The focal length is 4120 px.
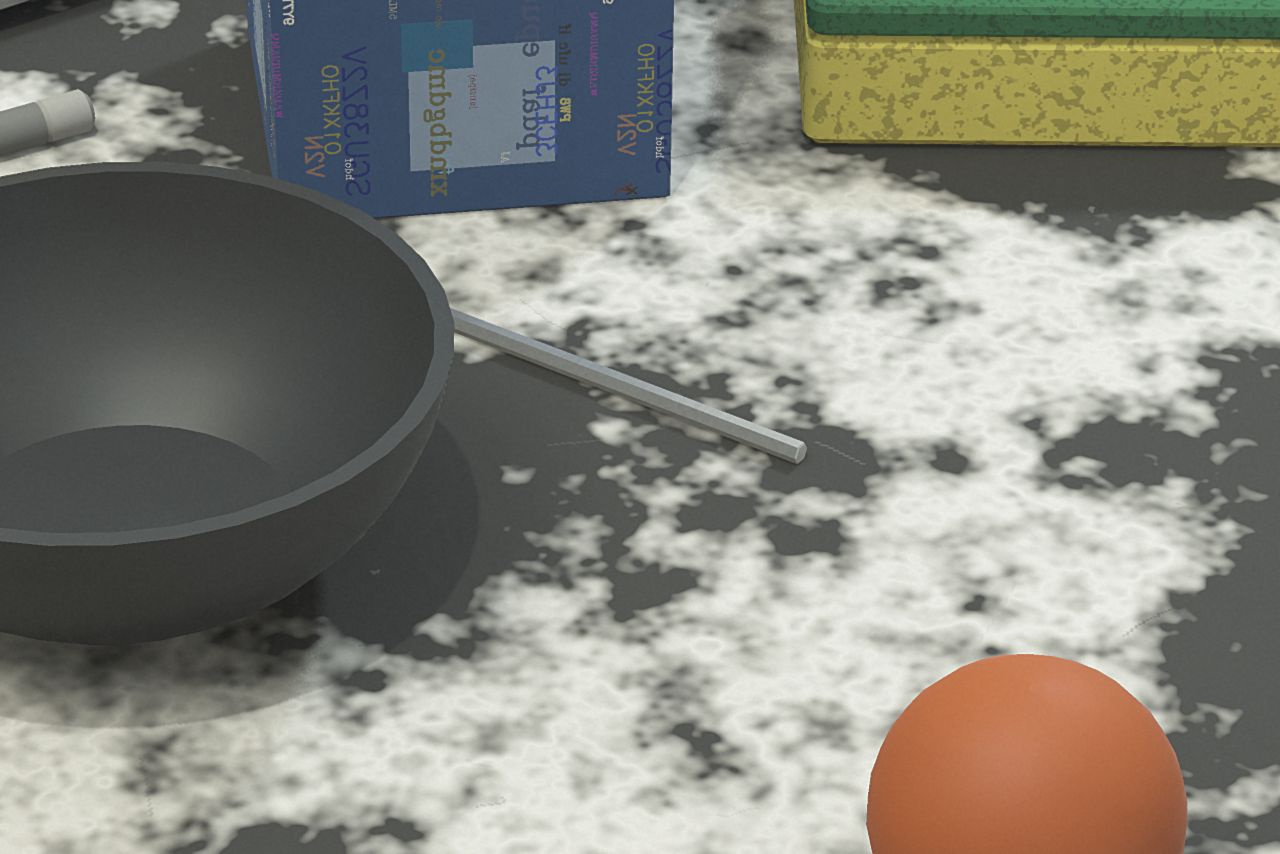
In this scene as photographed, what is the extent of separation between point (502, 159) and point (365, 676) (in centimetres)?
13.2

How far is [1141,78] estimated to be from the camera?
727mm

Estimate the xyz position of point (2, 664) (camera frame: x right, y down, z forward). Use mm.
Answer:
(-94, 35, 610)

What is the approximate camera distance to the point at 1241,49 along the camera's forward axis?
2.374 ft

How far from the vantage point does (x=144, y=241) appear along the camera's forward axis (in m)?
0.66

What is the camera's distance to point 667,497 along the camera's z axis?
0.65 meters

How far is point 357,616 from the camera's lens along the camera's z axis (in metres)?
0.62

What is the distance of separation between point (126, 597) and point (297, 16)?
14.3 centimetres

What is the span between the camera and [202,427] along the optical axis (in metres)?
0.65

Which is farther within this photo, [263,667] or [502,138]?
[502,138]

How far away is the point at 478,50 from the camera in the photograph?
697 mm

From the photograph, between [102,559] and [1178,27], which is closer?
[102,559]

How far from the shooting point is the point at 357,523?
23.47 inches

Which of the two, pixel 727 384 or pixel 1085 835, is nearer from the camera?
pixel 1085 835

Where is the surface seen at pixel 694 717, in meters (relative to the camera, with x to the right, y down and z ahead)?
(0.008, 0.042, 0.602)

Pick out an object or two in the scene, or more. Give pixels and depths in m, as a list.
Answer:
- hex key (629, 387): 0.667 m

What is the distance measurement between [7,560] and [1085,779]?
6.06 inches

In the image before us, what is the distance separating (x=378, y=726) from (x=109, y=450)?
7.8 cm
